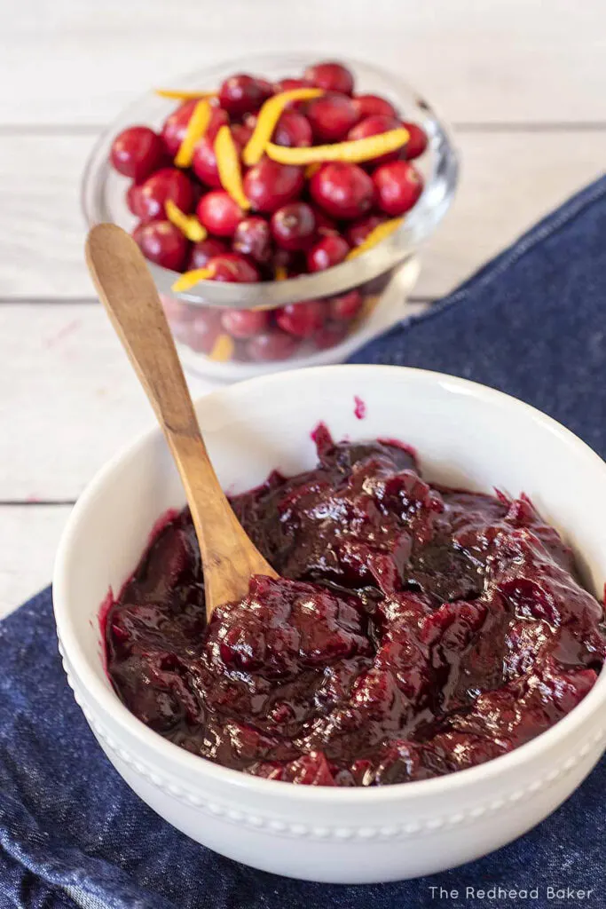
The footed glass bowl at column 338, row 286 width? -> About 10.8 centimeters
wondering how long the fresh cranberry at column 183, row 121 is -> About 2.1 centimeters
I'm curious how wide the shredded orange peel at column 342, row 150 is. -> About 0.5 centimeters
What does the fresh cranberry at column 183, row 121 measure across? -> About 1.4 centimeters
